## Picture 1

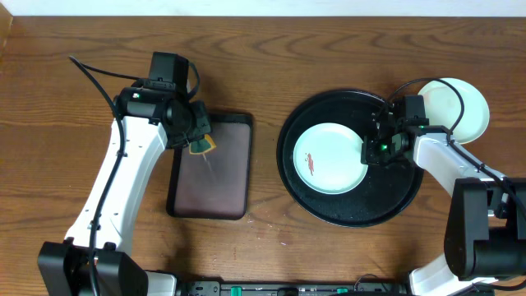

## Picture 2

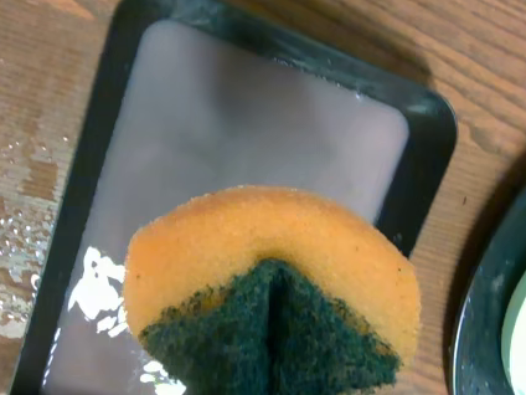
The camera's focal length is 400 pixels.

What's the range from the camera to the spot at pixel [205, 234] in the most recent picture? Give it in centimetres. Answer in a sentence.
I'd say 8.5 cm.
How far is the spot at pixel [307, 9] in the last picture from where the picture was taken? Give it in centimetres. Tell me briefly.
Looks like 23.5 cm.
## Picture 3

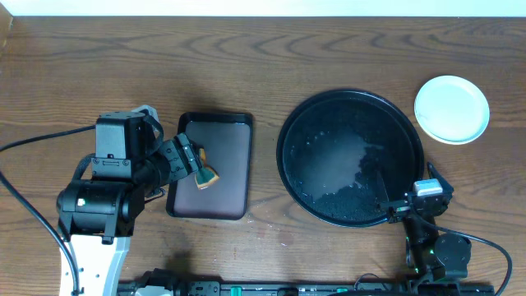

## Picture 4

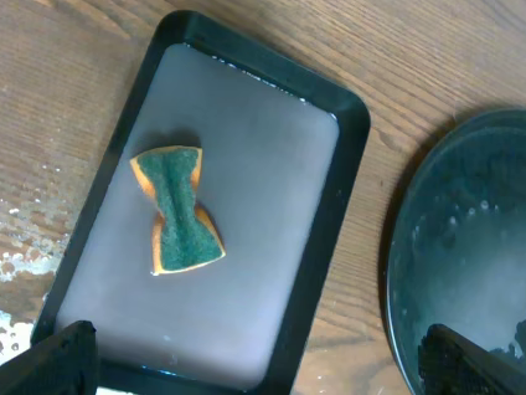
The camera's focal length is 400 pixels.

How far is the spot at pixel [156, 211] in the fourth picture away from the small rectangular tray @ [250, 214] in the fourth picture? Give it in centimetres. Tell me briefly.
Just about 7.6 cm.
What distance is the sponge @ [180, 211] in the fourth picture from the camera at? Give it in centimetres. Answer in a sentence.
It's roughly 29.2 cm from the lens.
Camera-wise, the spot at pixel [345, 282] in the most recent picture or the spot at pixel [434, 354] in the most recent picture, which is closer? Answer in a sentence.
It's the spot at pixel [434, 354] in the most recent picture.
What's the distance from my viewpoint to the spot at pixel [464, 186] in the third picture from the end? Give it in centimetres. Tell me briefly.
Depth: 27.4 cm.
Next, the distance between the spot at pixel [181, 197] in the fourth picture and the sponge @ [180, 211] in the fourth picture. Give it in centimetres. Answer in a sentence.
That's roughly 1.1 cm.
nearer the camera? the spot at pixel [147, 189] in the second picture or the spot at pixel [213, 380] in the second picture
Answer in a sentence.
The spot at pixel [213, 380] in the second picture is in front.
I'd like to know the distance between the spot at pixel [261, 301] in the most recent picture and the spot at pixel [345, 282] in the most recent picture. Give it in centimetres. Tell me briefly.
roughly 8.4 cm
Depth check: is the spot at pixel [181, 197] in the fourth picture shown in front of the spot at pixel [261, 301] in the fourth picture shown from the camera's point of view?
yes
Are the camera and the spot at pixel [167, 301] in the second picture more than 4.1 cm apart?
yes
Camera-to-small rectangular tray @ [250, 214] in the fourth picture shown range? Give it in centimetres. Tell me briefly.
Depth: 34.1 cm.
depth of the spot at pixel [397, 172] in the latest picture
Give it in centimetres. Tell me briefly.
Close to 39.8 cm.
